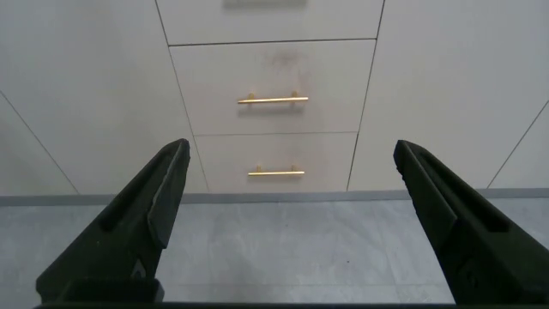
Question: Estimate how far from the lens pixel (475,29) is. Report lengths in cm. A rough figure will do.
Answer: Around 52 cm.

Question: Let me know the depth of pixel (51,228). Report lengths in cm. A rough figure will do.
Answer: It's roughly 95 cm from the lens.

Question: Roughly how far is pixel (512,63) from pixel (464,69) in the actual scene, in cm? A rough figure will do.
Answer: approx 9 cm

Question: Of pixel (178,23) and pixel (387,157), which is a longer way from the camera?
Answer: The more distant is pixel (387,157).

